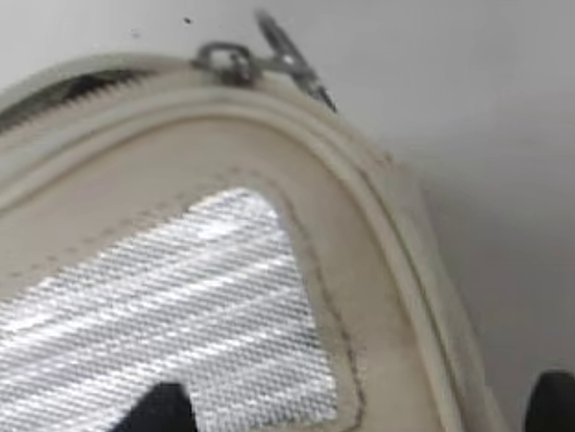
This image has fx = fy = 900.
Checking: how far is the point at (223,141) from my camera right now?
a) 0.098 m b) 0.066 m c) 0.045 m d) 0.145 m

d)

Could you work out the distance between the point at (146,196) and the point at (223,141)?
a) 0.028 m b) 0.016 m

b)

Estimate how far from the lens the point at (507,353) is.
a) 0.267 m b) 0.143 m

a)

